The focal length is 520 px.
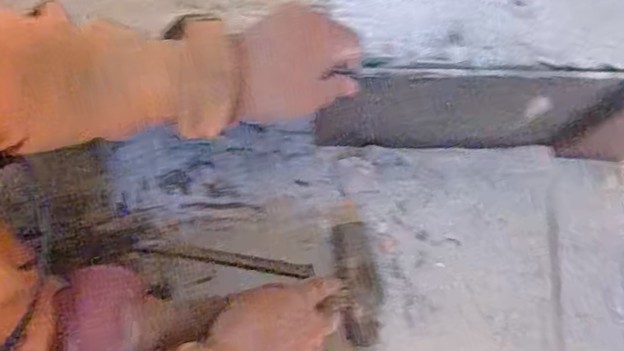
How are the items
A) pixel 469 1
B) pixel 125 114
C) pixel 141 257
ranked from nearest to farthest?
pixel 125 114
pixel 469 1
pixel 141 257

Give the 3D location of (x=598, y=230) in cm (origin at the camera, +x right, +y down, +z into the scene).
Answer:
(29.6, 5.8, 55.7)

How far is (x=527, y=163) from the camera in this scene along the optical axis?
580 millimetres

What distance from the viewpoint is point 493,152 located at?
0.58m

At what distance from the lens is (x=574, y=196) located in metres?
0.57

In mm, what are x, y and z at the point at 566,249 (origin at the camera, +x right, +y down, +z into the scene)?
(265, 78, 557)

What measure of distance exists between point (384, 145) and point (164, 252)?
0.867ft

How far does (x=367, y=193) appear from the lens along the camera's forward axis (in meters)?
0.57

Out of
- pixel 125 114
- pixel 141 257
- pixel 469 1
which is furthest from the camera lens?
pixel 141 257

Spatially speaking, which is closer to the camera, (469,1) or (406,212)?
(469,1)

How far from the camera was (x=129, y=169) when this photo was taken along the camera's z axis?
55.7 cm

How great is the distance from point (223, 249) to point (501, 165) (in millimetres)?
317

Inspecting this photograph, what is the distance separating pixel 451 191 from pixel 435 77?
0.603 ft

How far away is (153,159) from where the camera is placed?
56.1 cm

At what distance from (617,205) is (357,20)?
343 mm

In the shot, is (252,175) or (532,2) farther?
(252,175)

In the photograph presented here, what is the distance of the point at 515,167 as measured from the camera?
0.58m

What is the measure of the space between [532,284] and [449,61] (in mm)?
268

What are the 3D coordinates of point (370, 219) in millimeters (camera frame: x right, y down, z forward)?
(62, 48, 562)

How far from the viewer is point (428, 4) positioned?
44.2cm

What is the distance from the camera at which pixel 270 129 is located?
0.57 m

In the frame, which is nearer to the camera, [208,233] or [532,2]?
[532,2]

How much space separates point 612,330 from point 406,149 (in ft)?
0.88
